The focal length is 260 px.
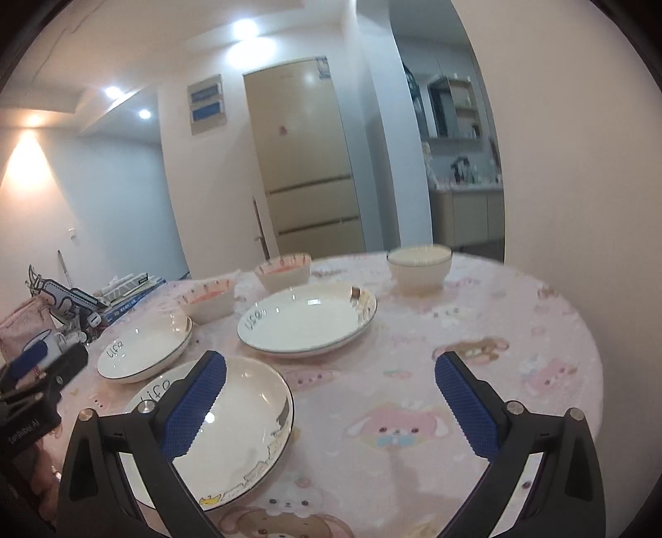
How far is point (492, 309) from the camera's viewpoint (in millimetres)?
321

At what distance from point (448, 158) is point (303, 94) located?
1.323 meters

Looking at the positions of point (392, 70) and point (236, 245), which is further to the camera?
point (236, 245)

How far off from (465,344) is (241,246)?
6.280 feet

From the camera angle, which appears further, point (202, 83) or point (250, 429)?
point (202, 83)

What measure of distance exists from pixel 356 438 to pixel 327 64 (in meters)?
1.709

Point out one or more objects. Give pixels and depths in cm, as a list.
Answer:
- plain white bowl (420, 267): 37.6 cm

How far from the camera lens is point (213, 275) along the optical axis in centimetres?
202.1

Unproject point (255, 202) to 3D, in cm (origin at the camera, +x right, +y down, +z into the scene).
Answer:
(-53.0, -54.0, 169.6)

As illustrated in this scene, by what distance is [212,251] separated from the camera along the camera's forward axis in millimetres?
1950

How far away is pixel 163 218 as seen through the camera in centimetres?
296.3

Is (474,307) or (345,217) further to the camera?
(345,217)

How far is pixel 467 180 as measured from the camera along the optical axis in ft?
6.068

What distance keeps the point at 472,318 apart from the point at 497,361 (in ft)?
0.327

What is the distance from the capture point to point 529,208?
1.524ft

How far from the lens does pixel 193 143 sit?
1640mm

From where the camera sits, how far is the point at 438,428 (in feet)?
0.568

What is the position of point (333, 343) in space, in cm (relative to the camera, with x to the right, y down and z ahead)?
(0.3, 7.2, 27.7)
